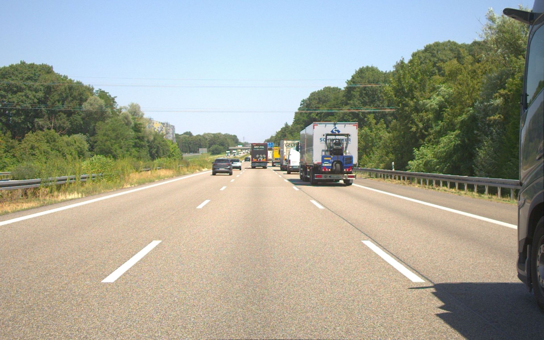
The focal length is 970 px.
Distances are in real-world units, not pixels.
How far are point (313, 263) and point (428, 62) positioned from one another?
63.3 metres

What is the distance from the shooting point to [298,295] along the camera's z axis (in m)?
10.9

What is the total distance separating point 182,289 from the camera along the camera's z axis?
37.1 feet

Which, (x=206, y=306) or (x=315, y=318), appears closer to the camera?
(x=315, y=318)

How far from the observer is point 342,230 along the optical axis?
2058cm

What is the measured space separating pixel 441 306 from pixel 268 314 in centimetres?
193

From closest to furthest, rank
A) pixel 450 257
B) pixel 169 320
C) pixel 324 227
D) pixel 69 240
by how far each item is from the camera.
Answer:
1. pixel 169 320
2. pixel 450 257
3. pixel 69 240
4. pixel 324 227

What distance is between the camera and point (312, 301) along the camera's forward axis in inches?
410

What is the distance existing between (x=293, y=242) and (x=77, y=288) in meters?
6.89

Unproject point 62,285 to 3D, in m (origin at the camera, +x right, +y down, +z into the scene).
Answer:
(-2.50, 1.42, 11.68)

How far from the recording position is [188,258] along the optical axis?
14.7 meters

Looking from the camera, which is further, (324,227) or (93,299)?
(324,227)

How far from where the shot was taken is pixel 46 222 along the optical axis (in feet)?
74.0

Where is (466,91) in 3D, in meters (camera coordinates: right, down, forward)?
(11.55, -4.38, 57.13)

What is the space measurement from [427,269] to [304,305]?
3.91 meters

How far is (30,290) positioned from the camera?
442 inches

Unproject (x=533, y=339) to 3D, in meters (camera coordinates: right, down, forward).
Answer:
(2.25, 1.47, 8.32)

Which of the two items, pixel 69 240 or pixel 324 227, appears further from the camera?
pixel 324 227

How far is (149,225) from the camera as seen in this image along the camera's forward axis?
2165 cm

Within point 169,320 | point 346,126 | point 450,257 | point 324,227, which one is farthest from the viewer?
point 346,126

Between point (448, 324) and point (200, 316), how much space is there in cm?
235

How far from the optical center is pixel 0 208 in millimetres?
27794

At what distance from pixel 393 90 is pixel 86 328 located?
6783 centimetres
